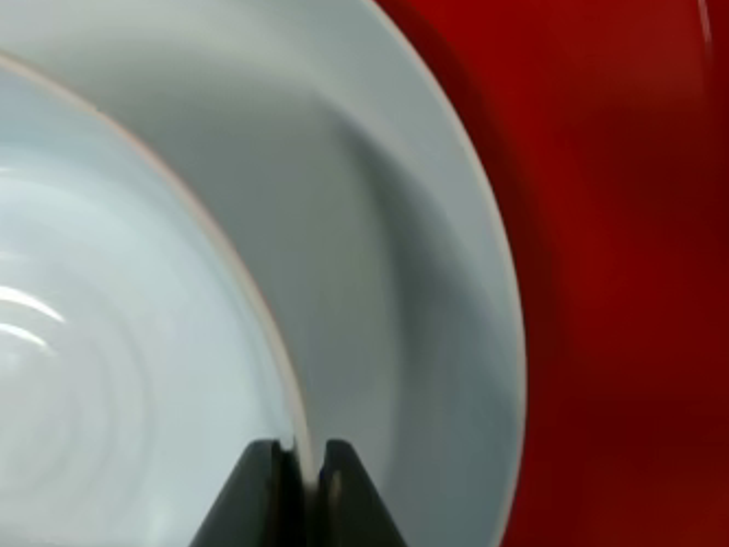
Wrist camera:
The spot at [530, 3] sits 14 centimeters from the camera.
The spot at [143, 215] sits 13 centimeters from the camera.
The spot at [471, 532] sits 14 centimeters from the camera.
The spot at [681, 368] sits 15 centimeters from the camera.
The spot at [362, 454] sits 15 centimeters from the camera.
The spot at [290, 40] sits 13 centimeters from the camera.
